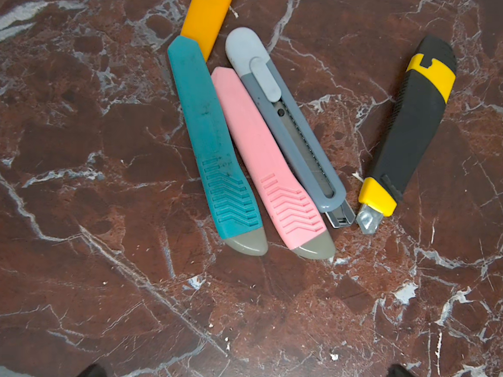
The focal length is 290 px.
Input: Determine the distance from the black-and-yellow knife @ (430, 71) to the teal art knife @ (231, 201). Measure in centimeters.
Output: 18.7 cm
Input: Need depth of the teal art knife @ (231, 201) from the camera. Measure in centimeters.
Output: 21.1 cm
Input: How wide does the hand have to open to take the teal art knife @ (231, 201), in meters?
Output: 0.028 m
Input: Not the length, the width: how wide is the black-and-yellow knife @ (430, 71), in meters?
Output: 0.035 m
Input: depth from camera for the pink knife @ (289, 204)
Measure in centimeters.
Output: 21.8 cm
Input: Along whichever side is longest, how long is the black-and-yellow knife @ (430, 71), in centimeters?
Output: 15.9 cm
